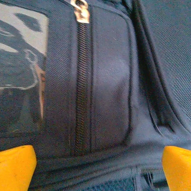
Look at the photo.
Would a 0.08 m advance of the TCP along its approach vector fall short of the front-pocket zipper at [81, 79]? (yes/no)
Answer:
No
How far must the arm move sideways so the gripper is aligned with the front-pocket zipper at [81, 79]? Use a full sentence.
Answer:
The side offset from the fingertips to the front-pocket zipper at [81, 79] works out to 1.2 cm left.
